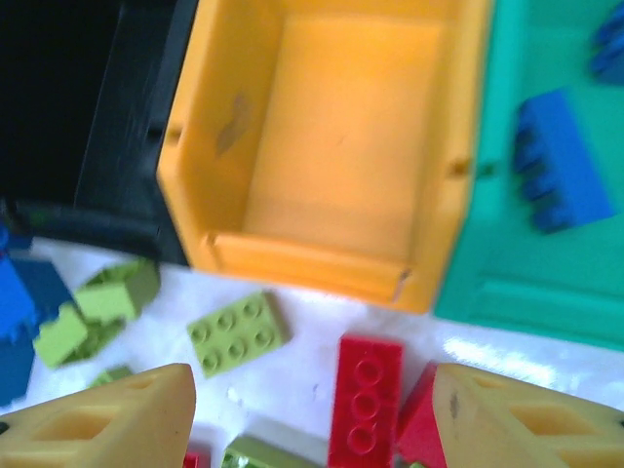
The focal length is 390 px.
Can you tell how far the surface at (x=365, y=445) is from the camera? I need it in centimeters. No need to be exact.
18

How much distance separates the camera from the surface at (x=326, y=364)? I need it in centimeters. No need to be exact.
22

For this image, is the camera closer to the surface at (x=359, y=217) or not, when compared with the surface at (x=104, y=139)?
yes

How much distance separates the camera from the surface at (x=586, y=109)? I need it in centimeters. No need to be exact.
21

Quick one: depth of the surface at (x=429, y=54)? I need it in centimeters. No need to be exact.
23

